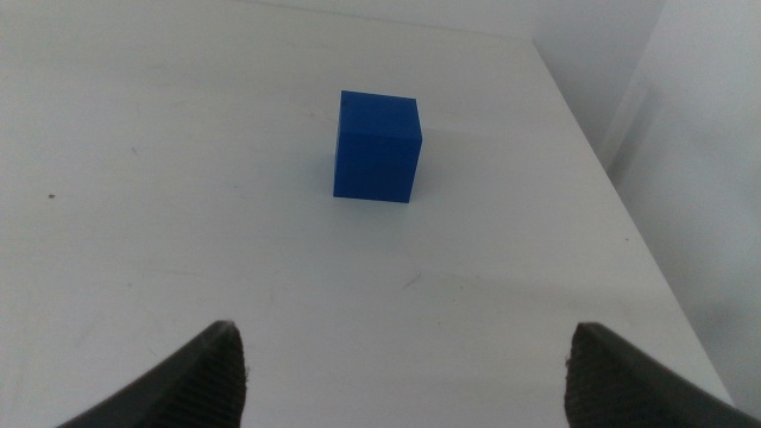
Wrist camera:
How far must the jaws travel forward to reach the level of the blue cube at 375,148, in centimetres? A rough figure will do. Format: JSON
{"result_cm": 23}
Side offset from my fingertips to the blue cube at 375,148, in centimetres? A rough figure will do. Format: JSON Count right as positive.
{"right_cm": -1}
